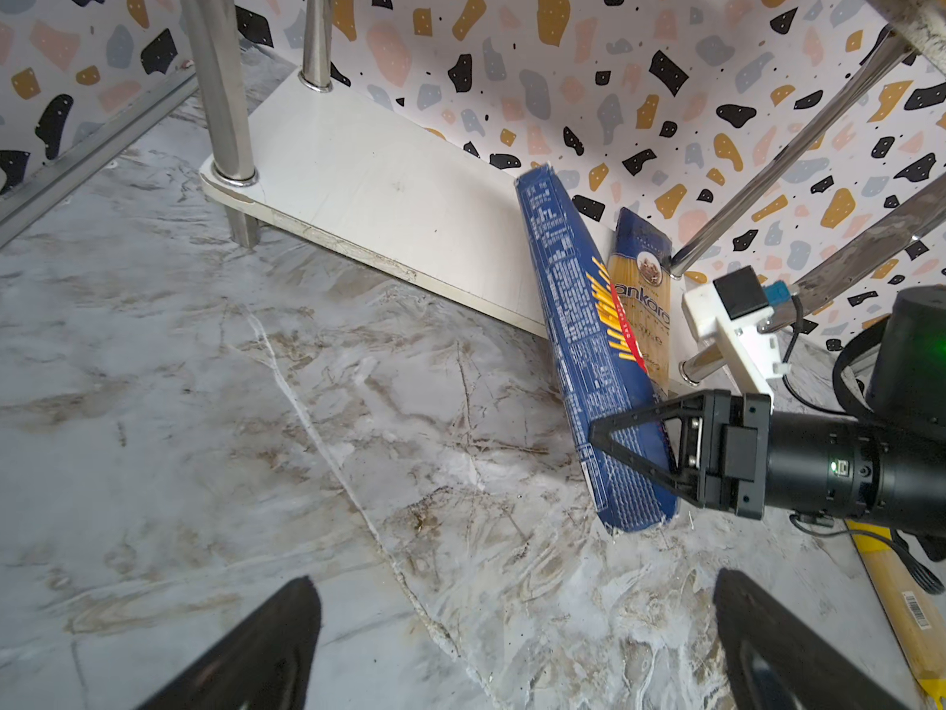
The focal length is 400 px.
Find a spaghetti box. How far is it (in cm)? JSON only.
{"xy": [599, 365], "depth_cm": 28.1}
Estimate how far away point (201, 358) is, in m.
0.300
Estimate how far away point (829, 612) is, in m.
0.456
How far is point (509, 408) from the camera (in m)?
0.399
